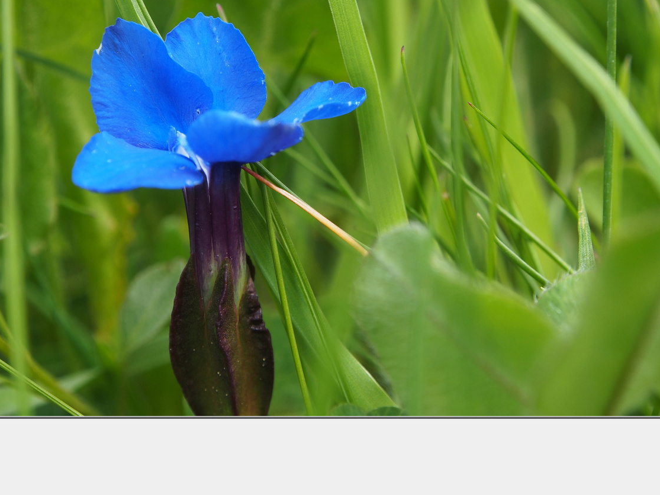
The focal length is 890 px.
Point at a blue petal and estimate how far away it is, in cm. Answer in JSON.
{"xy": [131, 167], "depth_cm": 7.4}
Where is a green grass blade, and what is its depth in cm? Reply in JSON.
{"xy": [12, 175], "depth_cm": 8.6}
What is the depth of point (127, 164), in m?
0.074
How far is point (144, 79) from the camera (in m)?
0.083
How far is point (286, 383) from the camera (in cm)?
11.6
